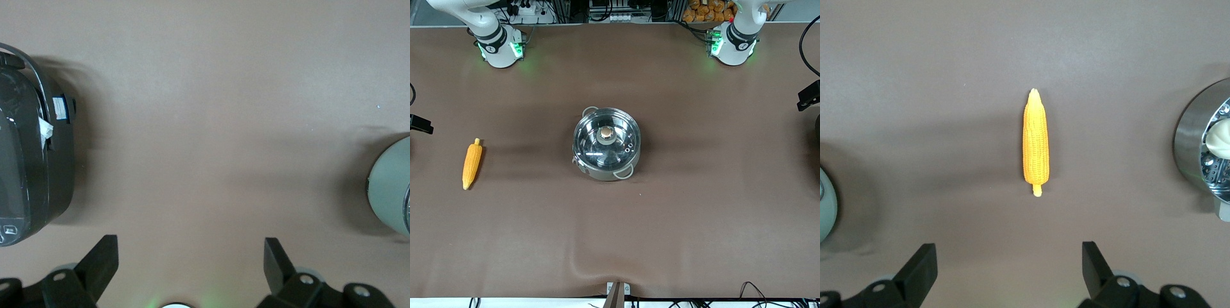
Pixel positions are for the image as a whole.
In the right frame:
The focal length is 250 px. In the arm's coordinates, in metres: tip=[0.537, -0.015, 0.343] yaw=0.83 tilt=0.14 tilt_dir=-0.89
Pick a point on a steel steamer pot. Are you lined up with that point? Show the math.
Steel steamer pot: pixel (1195, 137)
Where the gripper would land: (1022, 143)
Offset right in the image ~ 0.309 m
Offset up in the image ~ 0.015 m
Image right, in the arm's axes = (cos(yaw), sin(yaw)) = (cos(0.83), sin(0.83)) = (0.675, 0.738)
Image up, in the arm's axes = (-sin(yaw), cos(yaw)) = (-0.738, 0.675)
Move = offset right * image right + offset up * image up = 0.309 * (0.675, 0.738) + 0.015 * (-0.738, 0.675) = (0.198, 0.238) m
New position = tip + move = (0.537, -0.015) + (0.198, 0.238) = (0.735, 0.223) m
Length of the move = sqrt(0.198**2 + 0.238**2) = 0.310 m
Lined up (within 0.02 m)? 0.310 >= 0.02, so no
